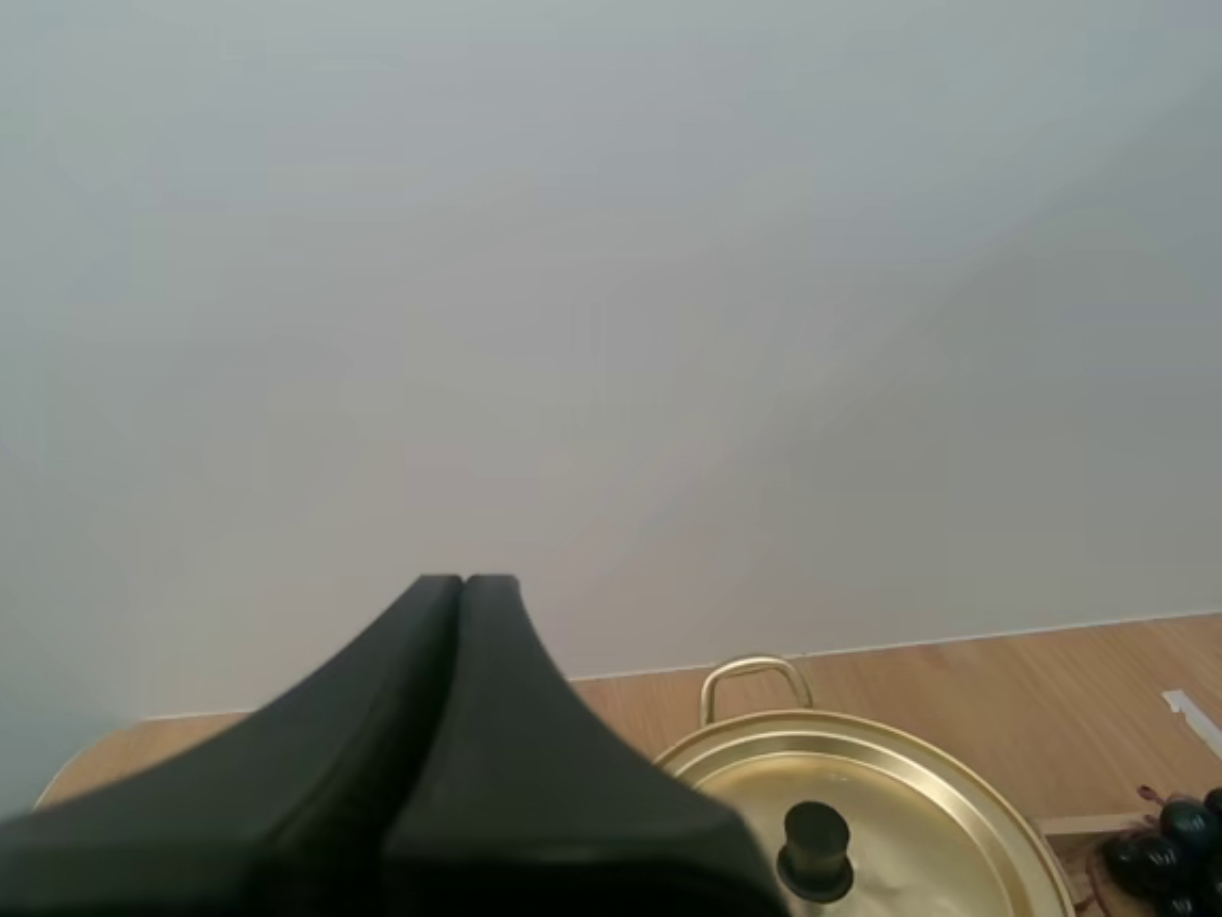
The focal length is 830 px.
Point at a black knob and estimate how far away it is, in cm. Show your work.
Location: (811, 862)
Edge pixels: (781, 851), (845, 851)
Size in the image = 845 − 781 = 64 px
Actual size ≈ 2.3 cm
Depth = focal length × actual size / size in the image = 830 × 2.3 / 64 = 29.8 cm
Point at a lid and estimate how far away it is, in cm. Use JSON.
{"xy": [873, 822], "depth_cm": 33.6}
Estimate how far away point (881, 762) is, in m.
0.362
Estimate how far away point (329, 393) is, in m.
0.453
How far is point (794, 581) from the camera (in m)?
0.503
